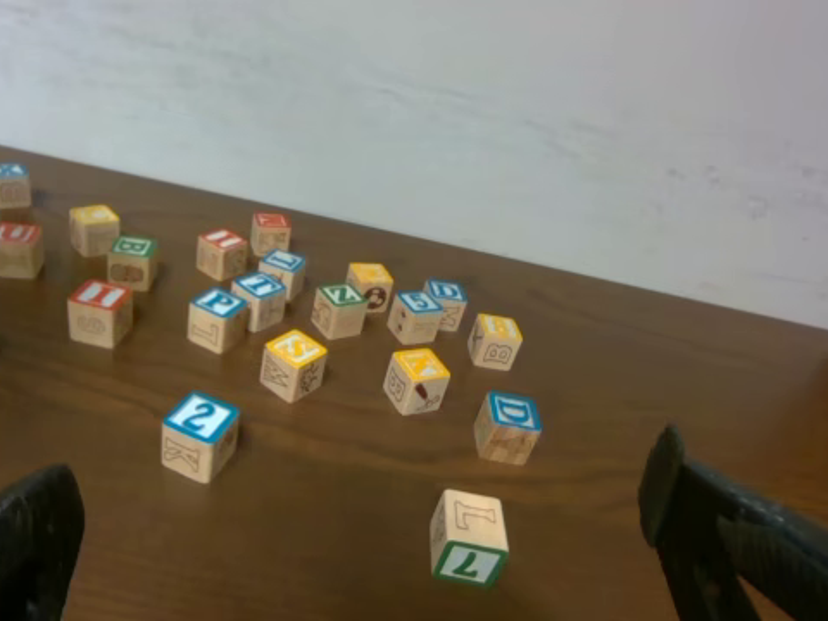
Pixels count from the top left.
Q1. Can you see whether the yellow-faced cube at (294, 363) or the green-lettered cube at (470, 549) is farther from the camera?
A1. It's the yellow-faced cube.

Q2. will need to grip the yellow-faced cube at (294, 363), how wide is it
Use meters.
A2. I'd put it at 0.044m.

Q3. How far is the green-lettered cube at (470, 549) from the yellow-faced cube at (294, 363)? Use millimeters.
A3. Straight line: 146mm.

